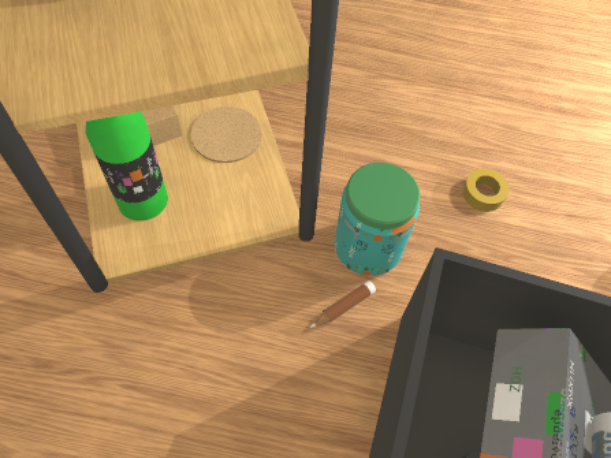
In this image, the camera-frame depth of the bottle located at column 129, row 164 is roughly 24 inches.
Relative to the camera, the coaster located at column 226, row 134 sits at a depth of 30 inches.
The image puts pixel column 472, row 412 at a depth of 24 inches.
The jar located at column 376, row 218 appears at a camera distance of 23 inches.
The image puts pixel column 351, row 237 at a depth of 25 inches.
